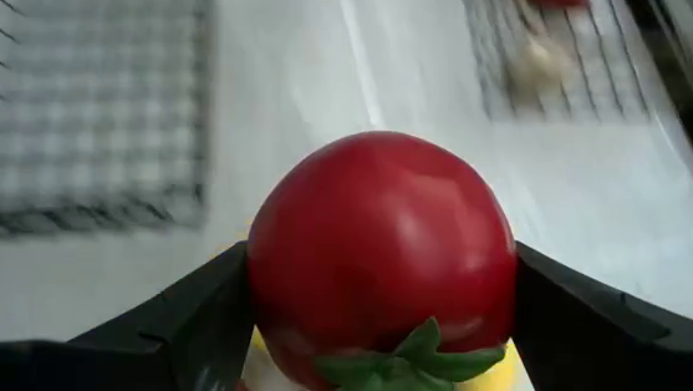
Q: camera to the point at (32,277) distance pls
Measure in inches. No need to be exact. Use a full sentence.
A: In camera coordinates, the point at (32,277) has a depth of 11 inches.
Q: Is it the point at (672,216) or the point at (404,267) that's closer to the camera? Use a full sentence.
A: Comparing the point at (672,216) with the point at (404,267), the nearer to the camera is the point at (404,267).
Q: Next: depth of the point at (137,97) minus depth of the point at (513,376). Measure in inches. No need to be exact. Use a full sentence.
A: The camera's distance to the point at (137,97) is greater than its distance to the point at (513,376) by 3 inches.
Q: Is the point at (83,262) farther from the camera than the point at (490,167), or is it the other way around? Use a full sentence.
A: As for the point at (83,262) and the point at (490,167), the farther away is the point at (490,167).
Q: How far is the point at (137,97) to the point at (672,216), in inches? No need to be exact. Use a full sentence.
A: Between the point at (137,97) and the point at (672,216), the distance is 18 inches.
